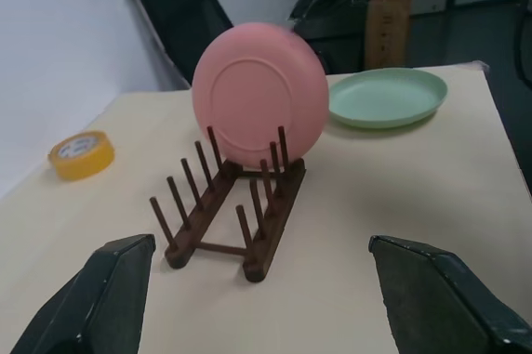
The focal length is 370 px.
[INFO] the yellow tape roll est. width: 9.7 cm.
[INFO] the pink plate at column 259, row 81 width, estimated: 17.6 cm.
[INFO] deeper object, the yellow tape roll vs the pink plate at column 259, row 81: The yellow tape roll.
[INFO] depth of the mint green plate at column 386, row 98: 60.0 cm.
